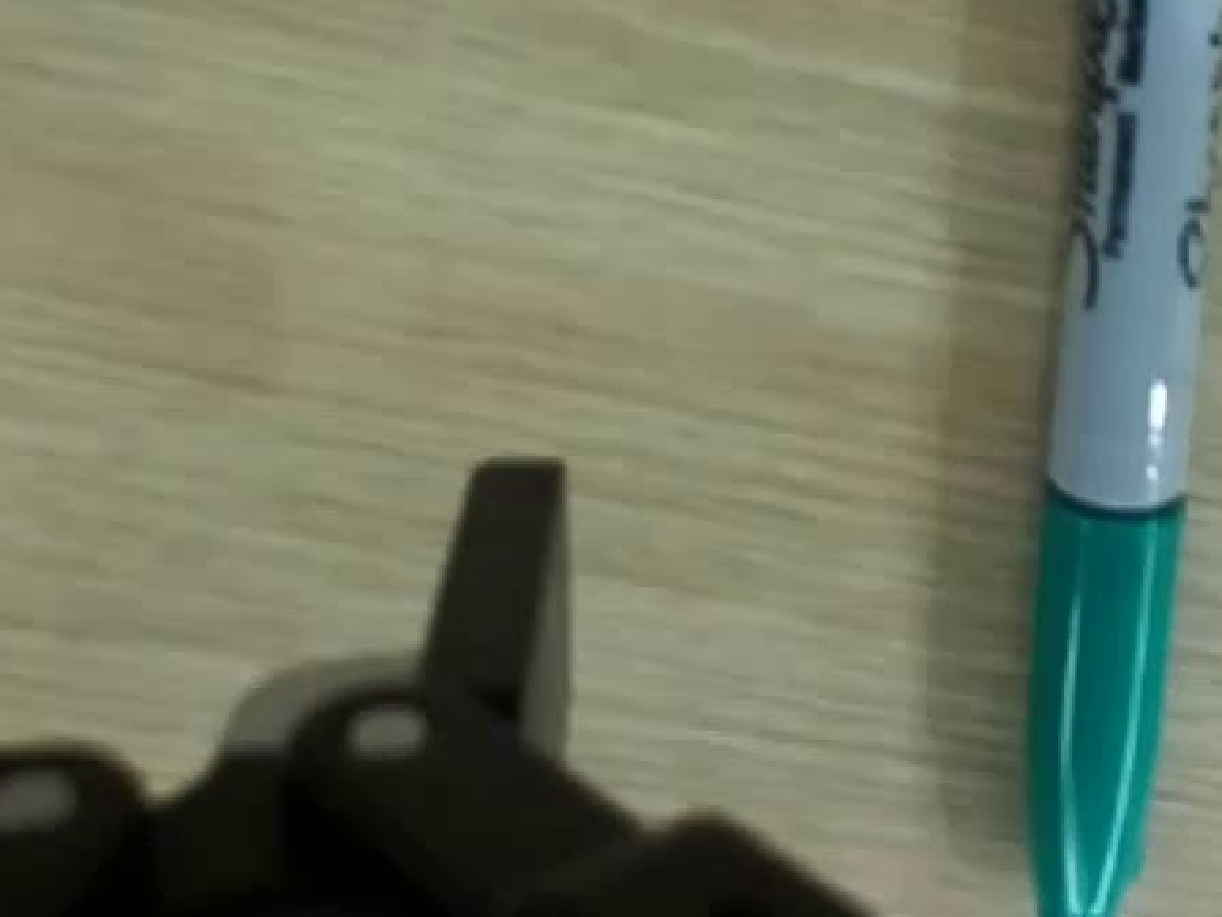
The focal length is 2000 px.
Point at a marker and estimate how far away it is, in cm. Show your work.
Pixel: (1157, 34)
Edge pixels: (1074, 202), (1209, 214)
Span in the image = √((1209 − 1074)² + (214 − 202)²) = 136 px
True span ≈ 1.1 cm
Distance from the camera = focal length × true span / span in the image = 2000 × 1.1 / 136 = 16.2 cm
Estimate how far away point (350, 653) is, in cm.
18.2
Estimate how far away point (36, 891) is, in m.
0.099
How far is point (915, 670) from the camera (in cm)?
18.8
